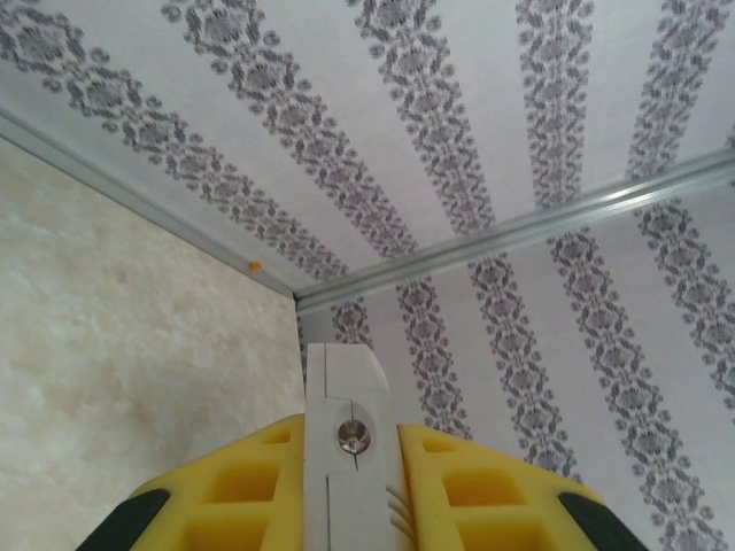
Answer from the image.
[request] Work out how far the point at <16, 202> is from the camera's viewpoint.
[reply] approximately 377 millimetres
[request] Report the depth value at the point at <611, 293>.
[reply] approximately 689 millimetres
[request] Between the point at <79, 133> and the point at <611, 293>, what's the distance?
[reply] approximately 729 millimetres
